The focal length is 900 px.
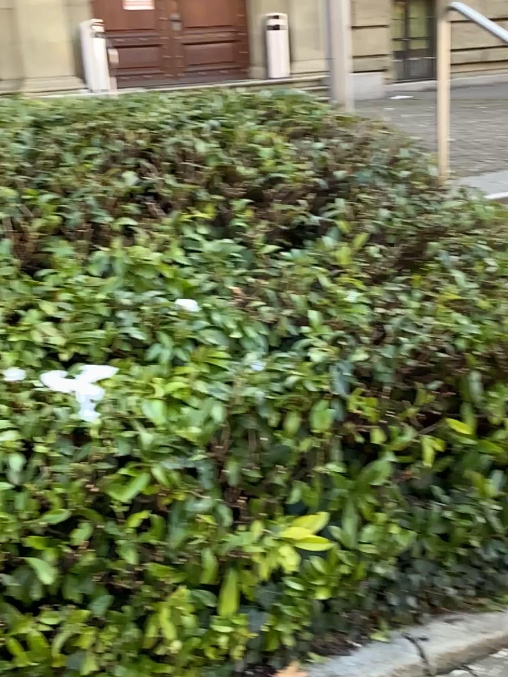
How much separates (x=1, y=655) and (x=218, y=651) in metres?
0.55

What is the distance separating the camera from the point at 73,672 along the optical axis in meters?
2.17

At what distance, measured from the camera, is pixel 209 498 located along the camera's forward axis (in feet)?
7.30

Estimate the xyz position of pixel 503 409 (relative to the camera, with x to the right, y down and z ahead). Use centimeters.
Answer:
(71, 20, 256)

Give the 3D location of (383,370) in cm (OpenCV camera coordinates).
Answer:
(36, 9, 246)

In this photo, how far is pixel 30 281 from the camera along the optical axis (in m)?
2.48

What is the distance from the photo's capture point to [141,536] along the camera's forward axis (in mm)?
2178

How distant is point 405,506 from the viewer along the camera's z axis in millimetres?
2608

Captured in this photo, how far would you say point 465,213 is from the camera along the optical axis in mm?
3066

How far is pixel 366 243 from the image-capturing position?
9.47ft

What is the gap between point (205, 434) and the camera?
228cm

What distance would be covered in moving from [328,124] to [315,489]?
1747mm

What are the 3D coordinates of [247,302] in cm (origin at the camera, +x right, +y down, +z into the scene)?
(-2, -10, 258)

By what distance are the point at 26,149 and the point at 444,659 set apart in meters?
2.04

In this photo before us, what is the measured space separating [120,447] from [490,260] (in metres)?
1.31

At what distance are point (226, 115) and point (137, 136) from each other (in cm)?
47

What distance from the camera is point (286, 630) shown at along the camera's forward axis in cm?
239

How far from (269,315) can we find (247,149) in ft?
3.10
